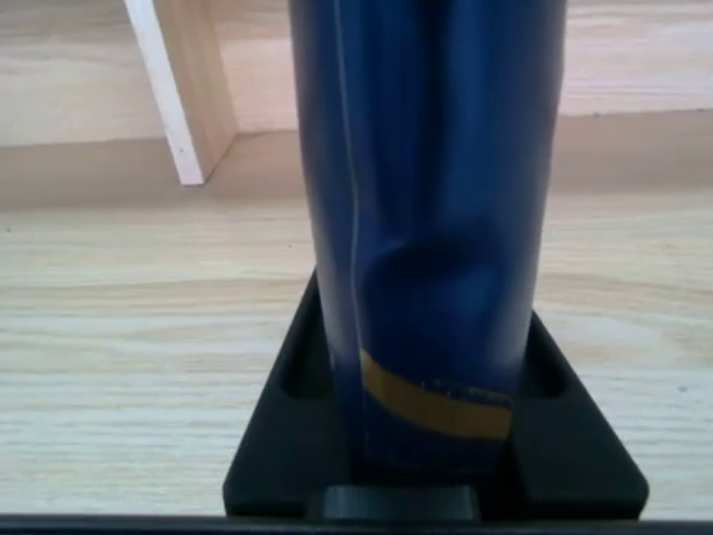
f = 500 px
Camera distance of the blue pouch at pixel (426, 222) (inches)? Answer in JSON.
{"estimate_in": 2.1}
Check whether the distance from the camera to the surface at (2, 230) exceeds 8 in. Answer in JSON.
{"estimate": true}
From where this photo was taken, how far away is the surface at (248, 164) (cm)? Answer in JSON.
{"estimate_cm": 38.6}
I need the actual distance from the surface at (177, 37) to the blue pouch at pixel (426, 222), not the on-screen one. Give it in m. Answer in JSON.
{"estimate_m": 0.345}
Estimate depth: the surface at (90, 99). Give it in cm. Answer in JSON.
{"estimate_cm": 44.6}
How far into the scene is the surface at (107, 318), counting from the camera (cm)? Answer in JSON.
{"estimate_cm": 25.7}
